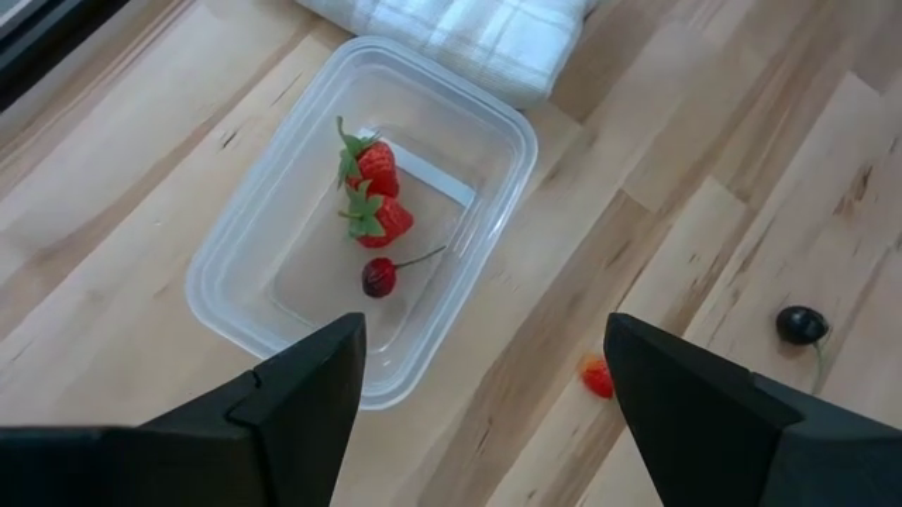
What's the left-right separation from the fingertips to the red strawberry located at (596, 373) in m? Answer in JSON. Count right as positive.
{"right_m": 0.074}
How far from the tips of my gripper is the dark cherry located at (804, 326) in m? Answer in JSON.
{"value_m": 0.272}
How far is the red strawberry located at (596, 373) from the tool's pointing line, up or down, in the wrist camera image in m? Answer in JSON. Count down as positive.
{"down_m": 0.102}
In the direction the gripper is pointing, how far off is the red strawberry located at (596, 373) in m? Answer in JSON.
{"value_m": 0.135}
